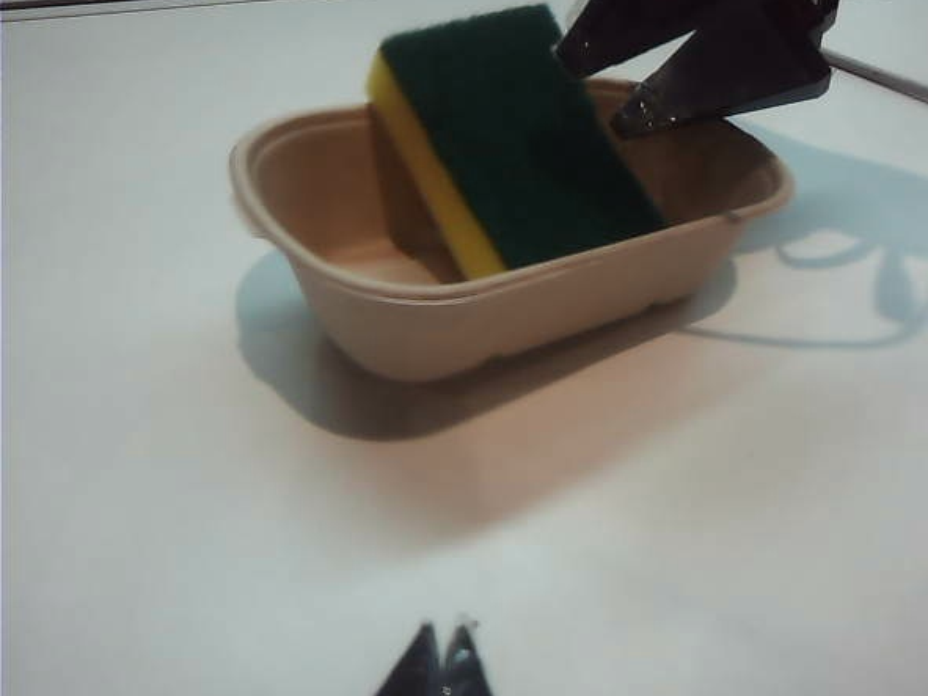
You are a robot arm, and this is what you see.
Please estimate the fingertips' distance from the sponge near [518, 172]. Answer in inches. Round it.
Answer:
7 inches
